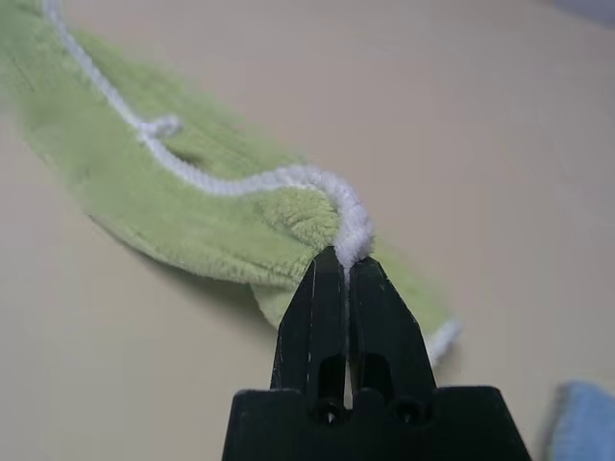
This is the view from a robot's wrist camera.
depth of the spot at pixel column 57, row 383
0.181 m

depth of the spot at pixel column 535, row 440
0.209 m

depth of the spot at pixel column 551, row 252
0.309 m

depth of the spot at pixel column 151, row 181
0.221 m

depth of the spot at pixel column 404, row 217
0.302 m

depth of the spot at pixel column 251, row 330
0.211 m

